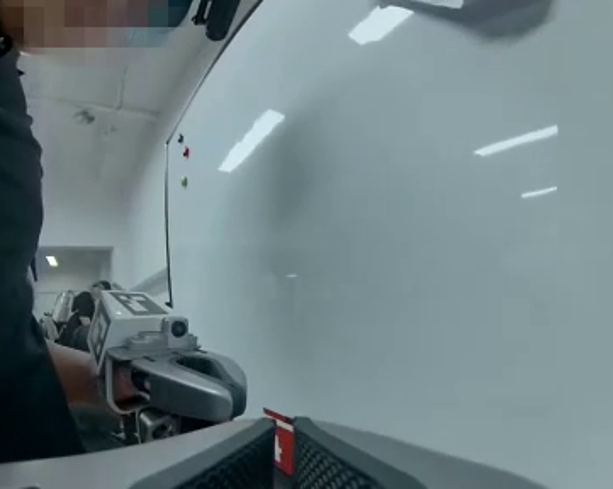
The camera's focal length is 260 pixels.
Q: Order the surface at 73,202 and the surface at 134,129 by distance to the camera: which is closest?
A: The surface at 134,129.
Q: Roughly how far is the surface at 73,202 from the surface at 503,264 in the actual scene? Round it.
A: approx 4.19 meters
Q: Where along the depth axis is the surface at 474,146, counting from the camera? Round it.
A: The depth is 0.20 meters.
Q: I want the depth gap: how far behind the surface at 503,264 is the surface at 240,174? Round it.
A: 0.29 meters farther.
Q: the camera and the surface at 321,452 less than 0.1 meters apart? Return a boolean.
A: true
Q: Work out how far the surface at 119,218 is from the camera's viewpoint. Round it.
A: The depth is 3.21 meters.
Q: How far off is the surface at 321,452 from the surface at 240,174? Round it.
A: Approximately 0.46 meters.
